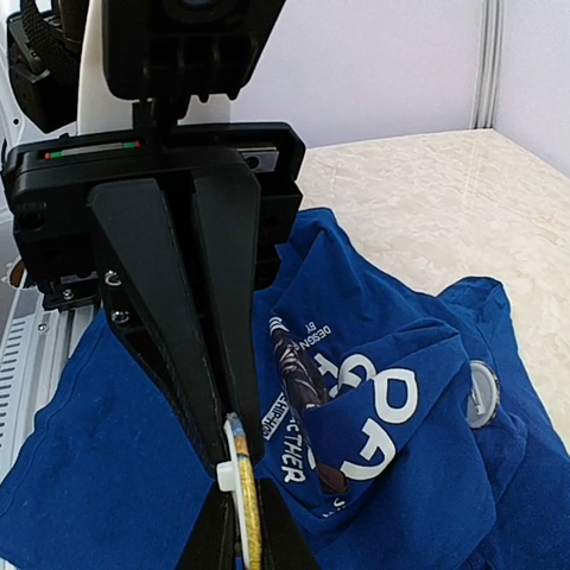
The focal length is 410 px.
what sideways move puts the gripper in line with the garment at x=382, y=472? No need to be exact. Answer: Right by 3 inches.
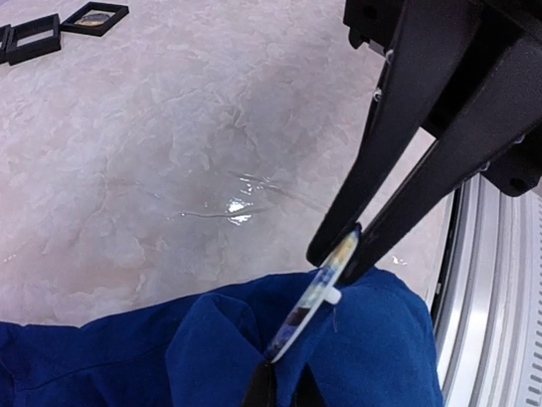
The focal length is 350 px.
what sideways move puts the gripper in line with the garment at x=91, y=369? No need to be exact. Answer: Left by 4 inches.
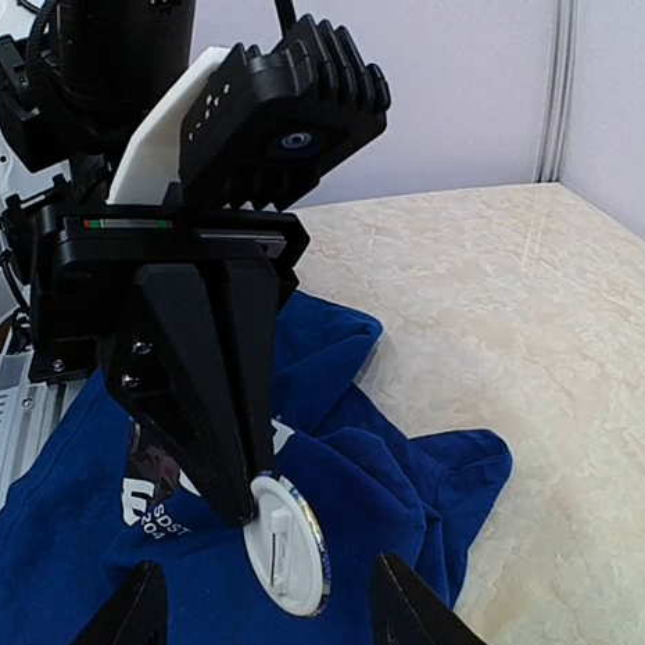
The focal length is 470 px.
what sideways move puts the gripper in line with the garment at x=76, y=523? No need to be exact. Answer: Left by 5 inches.
